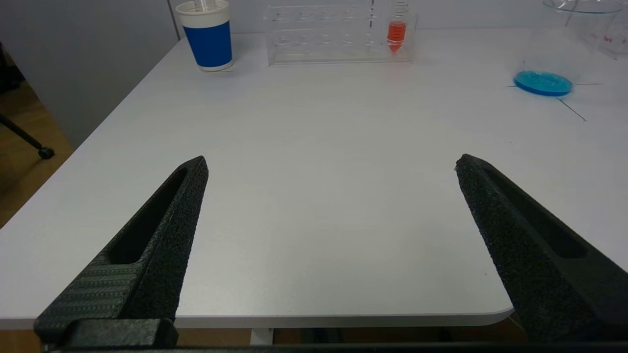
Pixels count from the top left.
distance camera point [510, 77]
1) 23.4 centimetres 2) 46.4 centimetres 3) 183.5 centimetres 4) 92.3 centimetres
2

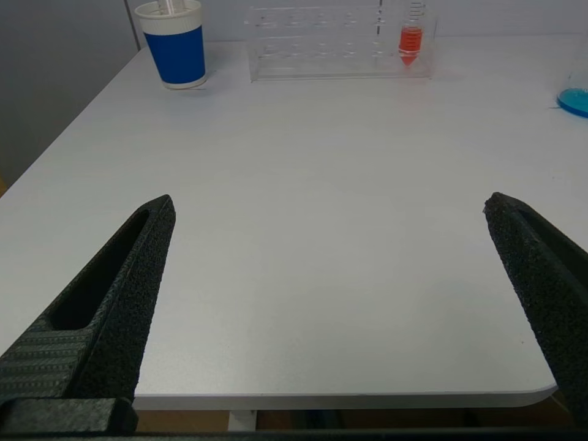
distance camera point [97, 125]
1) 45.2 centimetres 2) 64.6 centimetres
1

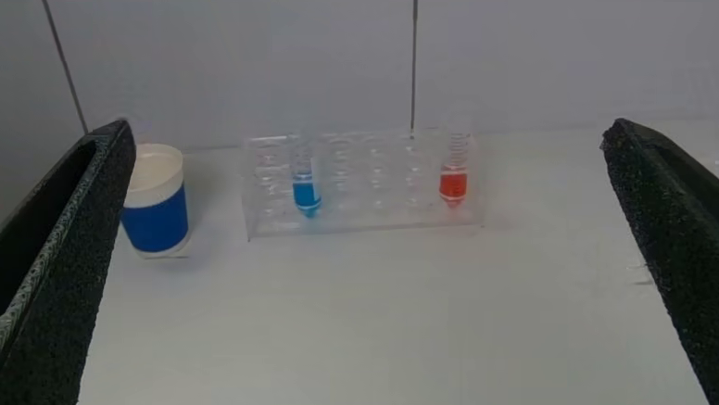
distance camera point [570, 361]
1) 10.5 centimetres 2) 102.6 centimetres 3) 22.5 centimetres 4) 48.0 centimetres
4

